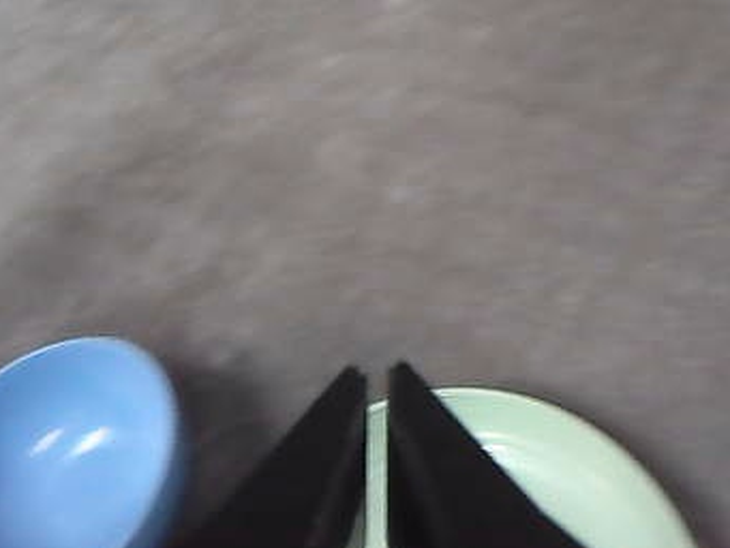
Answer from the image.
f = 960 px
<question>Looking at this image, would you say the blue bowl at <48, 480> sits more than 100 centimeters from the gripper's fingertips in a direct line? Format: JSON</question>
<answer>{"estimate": false}</answer>
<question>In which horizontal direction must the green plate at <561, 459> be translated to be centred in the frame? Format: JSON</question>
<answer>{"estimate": "left"}</answer>
